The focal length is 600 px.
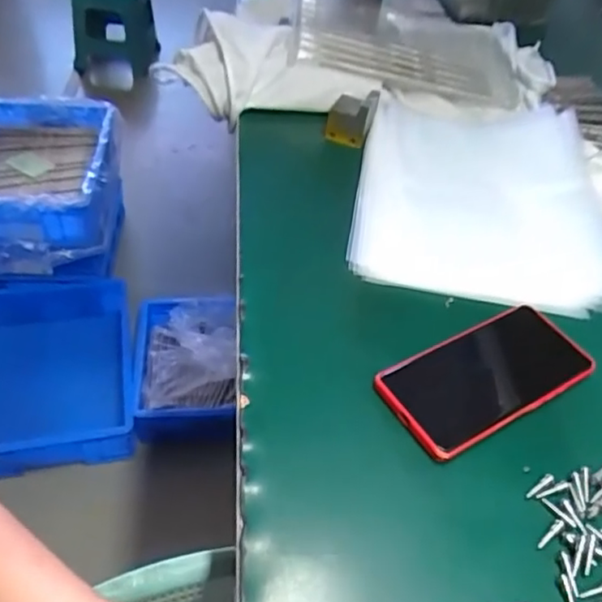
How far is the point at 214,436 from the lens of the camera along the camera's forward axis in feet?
3.825

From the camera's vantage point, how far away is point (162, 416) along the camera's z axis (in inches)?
44.16

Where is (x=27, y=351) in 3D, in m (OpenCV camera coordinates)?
(-0.618, 0.114, 1.359)

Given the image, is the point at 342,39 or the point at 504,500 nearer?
the point at 504,500

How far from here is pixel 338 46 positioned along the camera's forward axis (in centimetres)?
67.8

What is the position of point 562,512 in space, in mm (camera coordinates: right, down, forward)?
(166, 134, 381)

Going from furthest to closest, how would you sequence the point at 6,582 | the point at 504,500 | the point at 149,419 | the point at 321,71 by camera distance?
the point at 149,419 → the point at 321,71 → the point at 504,500 → the point at 6,582

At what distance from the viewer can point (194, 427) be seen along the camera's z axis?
116.3 cm

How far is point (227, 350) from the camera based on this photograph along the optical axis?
3.917ft

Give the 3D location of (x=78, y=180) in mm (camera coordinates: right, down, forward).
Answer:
(-456, -247, 1232)

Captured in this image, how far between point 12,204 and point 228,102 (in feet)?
2.127

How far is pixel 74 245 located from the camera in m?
1.193

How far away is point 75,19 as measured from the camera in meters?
1.725

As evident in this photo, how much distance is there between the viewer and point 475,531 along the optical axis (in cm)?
36.9

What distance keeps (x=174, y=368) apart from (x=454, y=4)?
0.808 m

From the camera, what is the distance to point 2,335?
1.301 meters

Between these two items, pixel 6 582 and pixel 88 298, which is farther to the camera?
pixel 88 298

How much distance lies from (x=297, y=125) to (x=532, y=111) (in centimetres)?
26.3

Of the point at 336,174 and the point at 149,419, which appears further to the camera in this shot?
the point at 149,419

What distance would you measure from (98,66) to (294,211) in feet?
4.347

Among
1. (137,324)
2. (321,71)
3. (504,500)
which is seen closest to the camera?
(504,500)

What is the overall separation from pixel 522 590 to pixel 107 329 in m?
1.176

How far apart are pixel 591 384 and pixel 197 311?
77.4 centimetres
